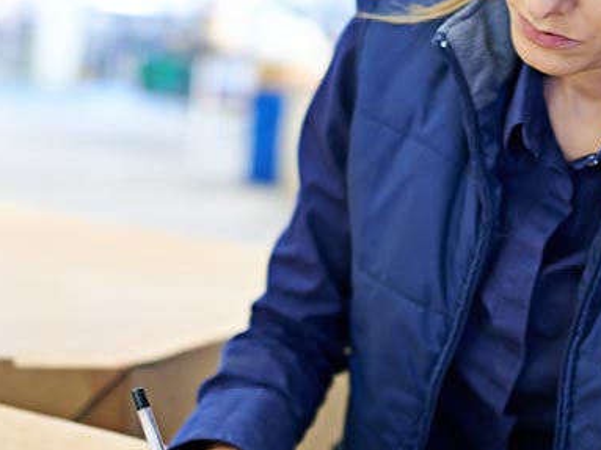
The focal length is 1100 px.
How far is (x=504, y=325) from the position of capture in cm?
93

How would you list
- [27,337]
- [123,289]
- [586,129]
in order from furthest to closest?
[123,289]
[27,337]
[586,129]

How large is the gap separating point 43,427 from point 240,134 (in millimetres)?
8383

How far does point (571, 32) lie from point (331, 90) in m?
0.28

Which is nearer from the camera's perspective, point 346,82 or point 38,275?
point 346,82

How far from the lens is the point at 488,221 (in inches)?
35.7

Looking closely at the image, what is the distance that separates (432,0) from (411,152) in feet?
0.48

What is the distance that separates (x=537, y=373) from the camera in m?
0.94

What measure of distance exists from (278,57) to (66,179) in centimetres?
222

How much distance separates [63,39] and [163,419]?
504 inches

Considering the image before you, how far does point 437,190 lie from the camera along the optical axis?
0.94 metres

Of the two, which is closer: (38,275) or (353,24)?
(353,24)

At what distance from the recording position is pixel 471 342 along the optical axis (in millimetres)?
966

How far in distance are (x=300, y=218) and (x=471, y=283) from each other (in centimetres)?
19

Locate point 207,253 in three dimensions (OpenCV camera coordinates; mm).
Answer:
(-156, 47, 1902)

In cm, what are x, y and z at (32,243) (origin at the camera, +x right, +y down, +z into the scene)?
(-43, 3, 182)

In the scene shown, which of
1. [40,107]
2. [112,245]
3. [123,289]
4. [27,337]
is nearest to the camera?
[27,337]

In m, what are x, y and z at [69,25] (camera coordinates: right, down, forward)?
(-2.80, -2.43, 13.53)

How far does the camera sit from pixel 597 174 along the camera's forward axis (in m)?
0.92

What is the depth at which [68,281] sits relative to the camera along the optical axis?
1597 millimetres

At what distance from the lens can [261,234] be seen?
503 centimetres

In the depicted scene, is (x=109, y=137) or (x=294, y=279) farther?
(x=109, y=137)

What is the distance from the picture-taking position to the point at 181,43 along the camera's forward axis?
1361 centimetres
